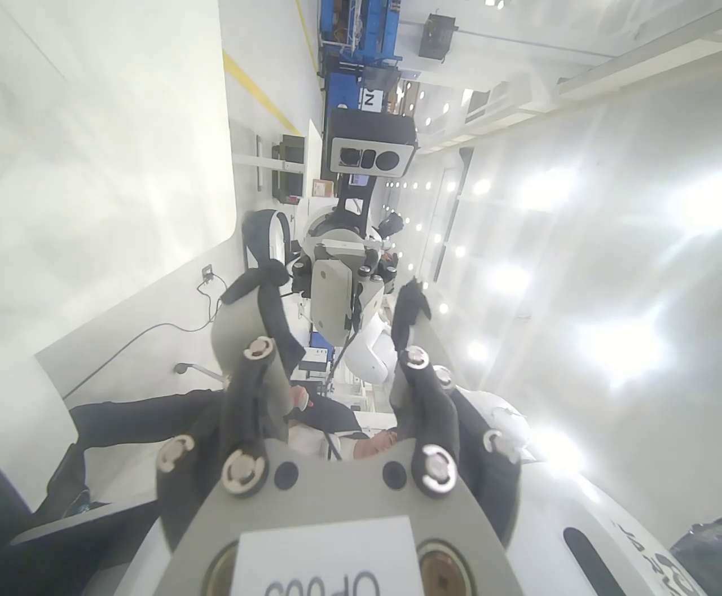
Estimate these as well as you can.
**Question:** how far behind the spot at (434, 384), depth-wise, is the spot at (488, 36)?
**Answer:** Just about 428 cm.

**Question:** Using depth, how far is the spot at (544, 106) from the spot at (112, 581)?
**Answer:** ~658 cm

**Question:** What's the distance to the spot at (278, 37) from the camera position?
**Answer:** It's about 262 cm away.

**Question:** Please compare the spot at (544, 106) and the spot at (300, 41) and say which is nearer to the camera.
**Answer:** The spot at (300, 41) is closer to the camera.

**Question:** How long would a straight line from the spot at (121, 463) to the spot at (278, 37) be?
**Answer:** I get 377 cm.

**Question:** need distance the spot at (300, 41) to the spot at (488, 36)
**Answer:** About 340 cm.

